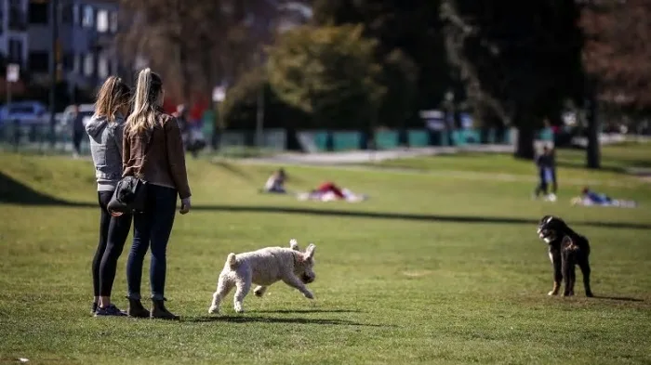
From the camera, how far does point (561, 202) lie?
1855 inches

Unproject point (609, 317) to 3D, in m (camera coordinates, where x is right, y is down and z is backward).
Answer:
(3.08, 1.46, -14.52)

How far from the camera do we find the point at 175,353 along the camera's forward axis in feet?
34.7

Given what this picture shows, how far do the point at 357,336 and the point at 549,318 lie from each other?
10.4 ft

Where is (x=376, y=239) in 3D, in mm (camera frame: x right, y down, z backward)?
(1049, 1174, -27672)

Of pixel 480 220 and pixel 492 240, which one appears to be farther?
pixel 480 220

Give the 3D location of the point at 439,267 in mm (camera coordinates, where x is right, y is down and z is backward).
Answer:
(1826, 1371, -21438)

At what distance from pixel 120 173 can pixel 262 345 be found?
2.55 m

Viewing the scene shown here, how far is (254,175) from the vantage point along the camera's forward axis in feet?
167

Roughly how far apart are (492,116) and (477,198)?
27307mm

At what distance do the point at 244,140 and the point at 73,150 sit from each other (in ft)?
59.8

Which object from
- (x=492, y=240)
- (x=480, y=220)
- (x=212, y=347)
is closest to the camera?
(x=212, y=347)

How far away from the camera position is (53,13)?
179 ft

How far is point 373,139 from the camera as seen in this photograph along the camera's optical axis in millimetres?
75750

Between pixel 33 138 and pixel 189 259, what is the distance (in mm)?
33195

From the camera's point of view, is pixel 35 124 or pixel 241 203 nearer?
pixel 241 203

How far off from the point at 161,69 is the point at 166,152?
67.0m

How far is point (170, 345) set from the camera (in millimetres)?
10922

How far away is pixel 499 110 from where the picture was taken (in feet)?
237

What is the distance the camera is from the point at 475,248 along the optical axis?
2592 centimetres

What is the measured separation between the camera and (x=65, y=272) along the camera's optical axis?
60.4 ft

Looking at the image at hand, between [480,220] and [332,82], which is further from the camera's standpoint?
[332,82]

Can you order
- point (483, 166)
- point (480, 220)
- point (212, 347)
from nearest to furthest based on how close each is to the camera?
point (212, 347)
point (480, 220)
point (483, 166)
